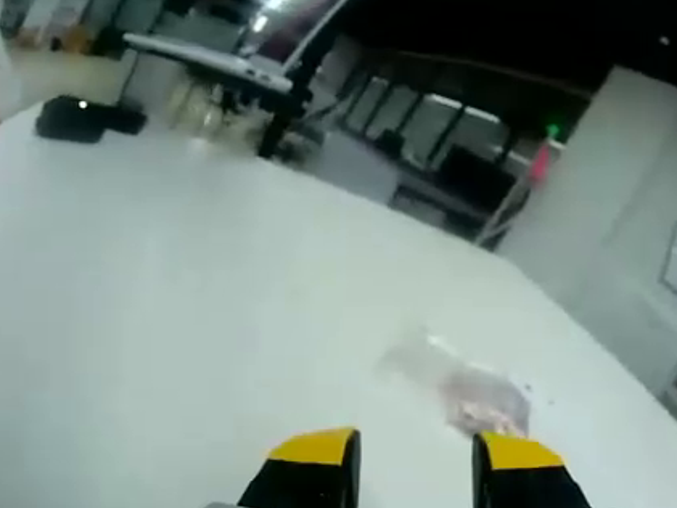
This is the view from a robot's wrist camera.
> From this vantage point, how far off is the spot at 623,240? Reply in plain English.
It's roughly 187.0 cm from the lens.
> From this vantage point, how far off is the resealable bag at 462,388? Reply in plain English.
It's roughly 23.7 cm from the lens.
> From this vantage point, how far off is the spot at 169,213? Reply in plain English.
It's roughly 26.9 cm from the lens.
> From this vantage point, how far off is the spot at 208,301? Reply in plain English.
It's roughly 20.5 cm from the lens.
